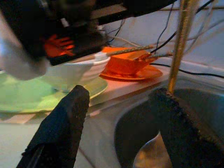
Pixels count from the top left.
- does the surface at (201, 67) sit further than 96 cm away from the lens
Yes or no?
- No
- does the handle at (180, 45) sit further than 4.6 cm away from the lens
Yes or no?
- Yes
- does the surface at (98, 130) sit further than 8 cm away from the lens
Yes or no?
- Yes
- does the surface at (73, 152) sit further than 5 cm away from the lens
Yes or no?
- Yes
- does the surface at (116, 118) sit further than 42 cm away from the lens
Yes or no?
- No
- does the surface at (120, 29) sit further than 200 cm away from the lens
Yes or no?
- No
